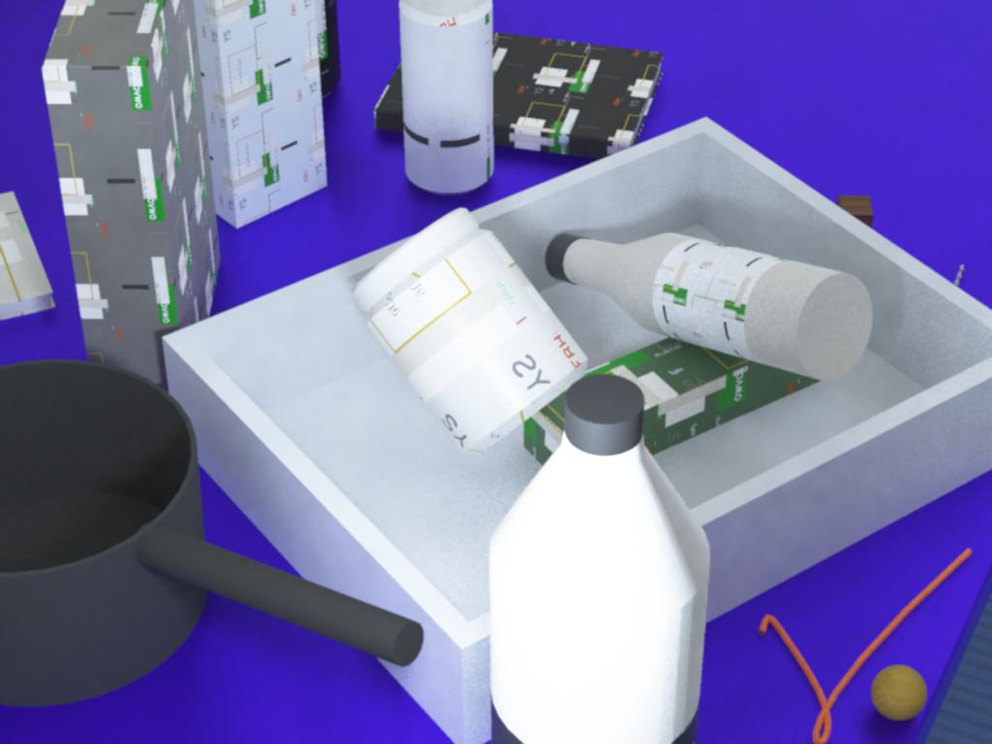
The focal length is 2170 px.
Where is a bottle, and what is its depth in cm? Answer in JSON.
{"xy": [727, 298], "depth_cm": 120.7}
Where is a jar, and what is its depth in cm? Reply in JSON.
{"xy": [468, 331], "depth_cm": 115.3}
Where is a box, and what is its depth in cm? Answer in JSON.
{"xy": [134, 174], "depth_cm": 118.9}
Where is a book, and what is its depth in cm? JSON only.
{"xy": [558, 95], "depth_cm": 154.5}
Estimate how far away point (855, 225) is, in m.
1.315
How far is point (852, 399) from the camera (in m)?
1.298
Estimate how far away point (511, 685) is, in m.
0.877
